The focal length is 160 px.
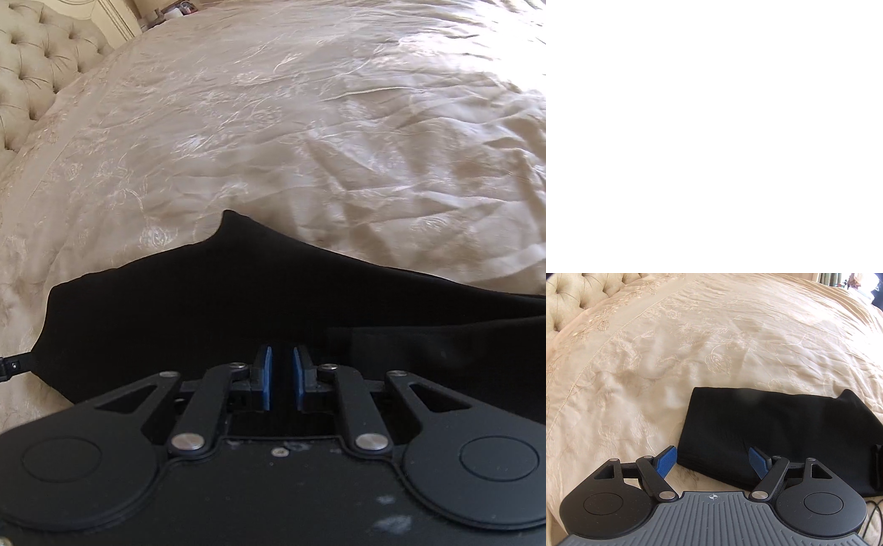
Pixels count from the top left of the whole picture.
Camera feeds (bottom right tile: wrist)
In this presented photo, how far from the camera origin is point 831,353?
33.6 cm

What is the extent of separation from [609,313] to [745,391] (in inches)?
20.66

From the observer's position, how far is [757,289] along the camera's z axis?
1.937 ft

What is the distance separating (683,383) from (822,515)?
30.8 cm

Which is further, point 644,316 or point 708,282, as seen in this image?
point 708,282

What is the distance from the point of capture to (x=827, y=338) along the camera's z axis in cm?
37.6

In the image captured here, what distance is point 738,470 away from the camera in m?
0.212

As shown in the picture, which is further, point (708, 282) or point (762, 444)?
point (708, 282)

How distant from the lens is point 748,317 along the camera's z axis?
424 millimetres

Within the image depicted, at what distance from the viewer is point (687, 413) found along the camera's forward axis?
0.266 m

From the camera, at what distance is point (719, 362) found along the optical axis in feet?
1.077

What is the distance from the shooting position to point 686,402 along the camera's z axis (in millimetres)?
288

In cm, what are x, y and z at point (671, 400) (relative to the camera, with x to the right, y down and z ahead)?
(-7.9, -2.5, 29.3)

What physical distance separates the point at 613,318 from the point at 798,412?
1.883ft

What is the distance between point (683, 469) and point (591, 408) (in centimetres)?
25.1

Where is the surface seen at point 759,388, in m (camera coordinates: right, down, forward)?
(0.089, -0.048, 0.289)

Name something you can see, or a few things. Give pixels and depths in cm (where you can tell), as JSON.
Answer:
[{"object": "thin black cable", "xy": [871, 513]}, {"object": "black pants", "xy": [767, 433], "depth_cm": 24.1}, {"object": "embroidered cream bedspread", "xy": [693, 346], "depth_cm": 35.5}]

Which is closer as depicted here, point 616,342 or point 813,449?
point 813,449
